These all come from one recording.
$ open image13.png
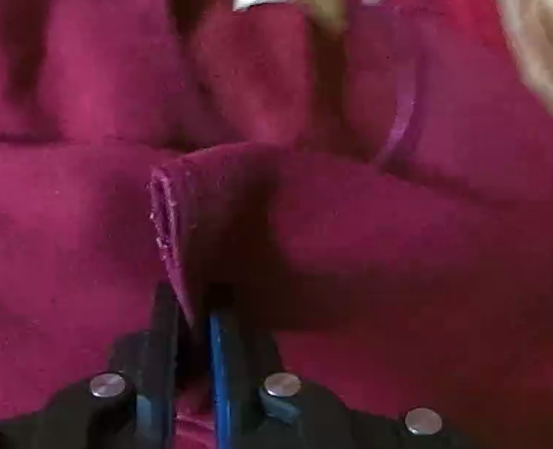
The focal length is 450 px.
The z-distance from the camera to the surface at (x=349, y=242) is 13.6 centimetres.
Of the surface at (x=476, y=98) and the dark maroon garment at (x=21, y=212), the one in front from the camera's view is the dark maroon garment at (x=21, y=212).
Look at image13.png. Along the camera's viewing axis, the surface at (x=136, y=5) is 13.6 centimetres out.
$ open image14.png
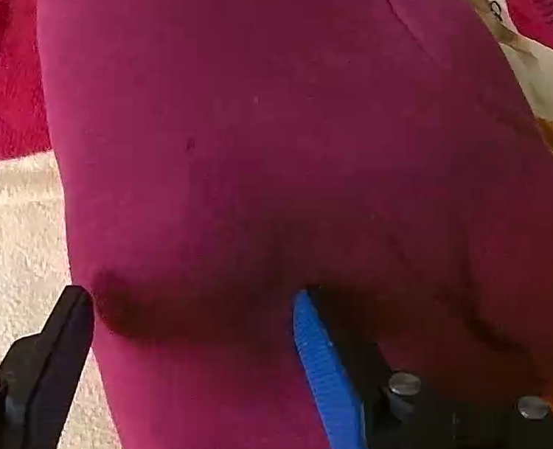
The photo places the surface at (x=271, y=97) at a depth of 12.7 centimetres.
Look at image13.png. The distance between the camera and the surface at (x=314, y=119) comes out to 14.4 centimetres.
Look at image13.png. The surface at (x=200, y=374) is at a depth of 11.0 centimetres.
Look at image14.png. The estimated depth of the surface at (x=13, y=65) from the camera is 16.3 centimetres.
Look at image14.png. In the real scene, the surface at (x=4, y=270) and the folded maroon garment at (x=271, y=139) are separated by 12.2 centimetres, point to point.
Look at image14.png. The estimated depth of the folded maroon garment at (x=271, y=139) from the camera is 12.4 centimetres.
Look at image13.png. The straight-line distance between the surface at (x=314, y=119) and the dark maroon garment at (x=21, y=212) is 9.5 centimetres.
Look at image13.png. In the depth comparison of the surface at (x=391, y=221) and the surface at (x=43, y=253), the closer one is the surface at (x=43, y=253).
